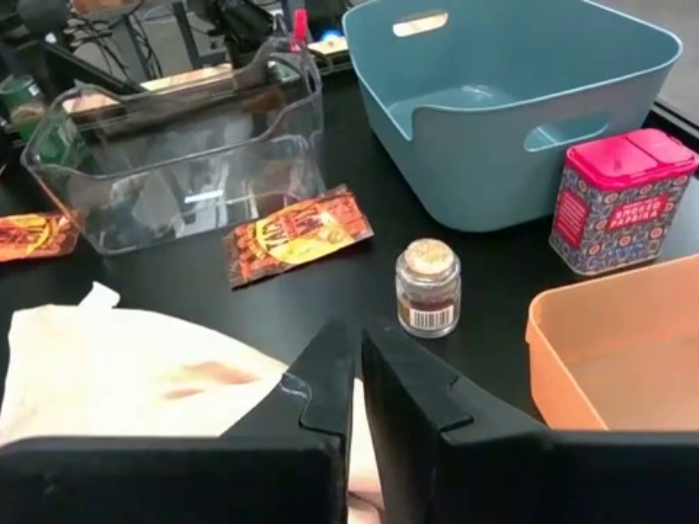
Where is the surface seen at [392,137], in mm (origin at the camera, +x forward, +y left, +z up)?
(415, -37, 109)

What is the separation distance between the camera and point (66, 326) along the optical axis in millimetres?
352

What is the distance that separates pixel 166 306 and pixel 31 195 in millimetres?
302

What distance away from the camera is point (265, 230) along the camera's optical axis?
0.41 metres

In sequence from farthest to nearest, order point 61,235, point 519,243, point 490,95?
point 490,95 > point 61,235 > point 519,243

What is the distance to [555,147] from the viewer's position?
0.32 meters

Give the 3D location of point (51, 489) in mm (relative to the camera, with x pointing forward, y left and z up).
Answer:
(32, 21, -16)

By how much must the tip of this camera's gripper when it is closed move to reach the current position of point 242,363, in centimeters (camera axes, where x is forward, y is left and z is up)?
(17.4, 6.9, -4.4)

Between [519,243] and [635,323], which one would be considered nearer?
[635,323]

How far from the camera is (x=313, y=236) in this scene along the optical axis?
39.4 centimetres

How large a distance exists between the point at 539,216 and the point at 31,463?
15.18 inches

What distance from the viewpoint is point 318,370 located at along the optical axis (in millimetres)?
75

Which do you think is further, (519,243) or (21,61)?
(21,61)

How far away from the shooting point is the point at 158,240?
429mm

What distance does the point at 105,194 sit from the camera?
14.85 inches

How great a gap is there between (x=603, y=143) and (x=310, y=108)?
213mm

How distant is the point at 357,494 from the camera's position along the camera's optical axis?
0.20 metres

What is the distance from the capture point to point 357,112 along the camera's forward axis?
571mm

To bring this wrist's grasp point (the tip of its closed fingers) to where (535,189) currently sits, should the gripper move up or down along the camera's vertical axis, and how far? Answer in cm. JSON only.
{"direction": "up", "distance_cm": 7.0}

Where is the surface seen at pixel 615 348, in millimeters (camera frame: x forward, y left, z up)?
(291, -158, -51)

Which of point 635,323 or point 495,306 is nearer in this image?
point 635,323

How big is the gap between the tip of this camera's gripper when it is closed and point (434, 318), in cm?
20.4

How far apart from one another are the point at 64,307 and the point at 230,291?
0.442 ft

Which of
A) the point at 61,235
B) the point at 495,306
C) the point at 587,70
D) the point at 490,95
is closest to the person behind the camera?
the point at 495,306

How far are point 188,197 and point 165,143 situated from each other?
0.21 meters

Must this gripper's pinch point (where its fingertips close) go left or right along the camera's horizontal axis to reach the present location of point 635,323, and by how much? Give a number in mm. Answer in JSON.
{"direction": "right", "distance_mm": 159}

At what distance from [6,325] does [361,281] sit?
0.985 ft
